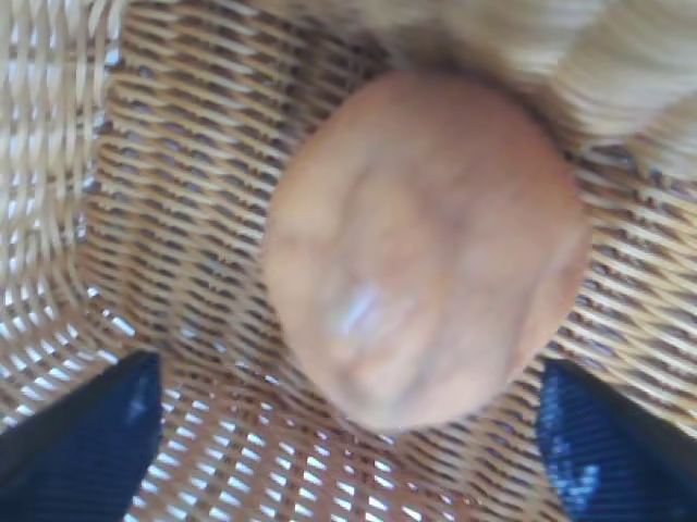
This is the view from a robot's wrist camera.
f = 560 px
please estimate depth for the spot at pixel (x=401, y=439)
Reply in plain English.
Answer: It's 18.5 cm away.
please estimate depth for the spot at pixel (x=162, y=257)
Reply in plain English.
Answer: It's 18.8 cm away.
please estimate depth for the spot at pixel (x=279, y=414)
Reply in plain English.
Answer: It's 19.3 cm away.
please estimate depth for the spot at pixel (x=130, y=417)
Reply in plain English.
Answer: It's 10.3 cm away.
